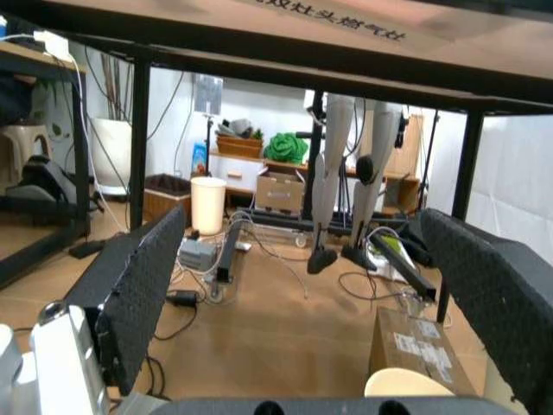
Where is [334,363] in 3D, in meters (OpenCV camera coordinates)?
(0.229, 0.442, 1.078)

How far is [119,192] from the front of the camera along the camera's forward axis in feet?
7.52

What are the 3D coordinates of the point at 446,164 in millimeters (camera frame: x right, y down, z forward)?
(1304, -261, 2128)

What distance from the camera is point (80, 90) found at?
5.006 ft

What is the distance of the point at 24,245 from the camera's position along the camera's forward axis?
1.50m

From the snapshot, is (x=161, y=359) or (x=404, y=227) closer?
(x=161, y=359)

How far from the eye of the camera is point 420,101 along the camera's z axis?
1.00m

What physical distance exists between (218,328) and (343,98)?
0.85 metres

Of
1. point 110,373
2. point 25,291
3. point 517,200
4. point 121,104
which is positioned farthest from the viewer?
point 121,104

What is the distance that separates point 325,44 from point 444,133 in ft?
6.56

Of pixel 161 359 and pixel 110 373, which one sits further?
pixel 161 359

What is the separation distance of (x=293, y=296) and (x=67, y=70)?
1.45m

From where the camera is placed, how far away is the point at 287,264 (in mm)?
1777

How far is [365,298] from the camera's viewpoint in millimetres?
1534

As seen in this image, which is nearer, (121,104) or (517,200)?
(517,200)

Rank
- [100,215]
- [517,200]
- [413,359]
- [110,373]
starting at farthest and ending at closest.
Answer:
[100,215], [517,200], [413,359], [110,373]

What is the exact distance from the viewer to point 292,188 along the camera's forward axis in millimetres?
2218

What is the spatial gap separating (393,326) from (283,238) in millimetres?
1279

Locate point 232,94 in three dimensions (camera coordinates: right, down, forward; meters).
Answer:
(-0.398, -0.810, 2.615)

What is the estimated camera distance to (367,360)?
3.657 ft

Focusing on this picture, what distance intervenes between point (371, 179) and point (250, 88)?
5.459ft

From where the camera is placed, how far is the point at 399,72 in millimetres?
618

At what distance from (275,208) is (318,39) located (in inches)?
67.37
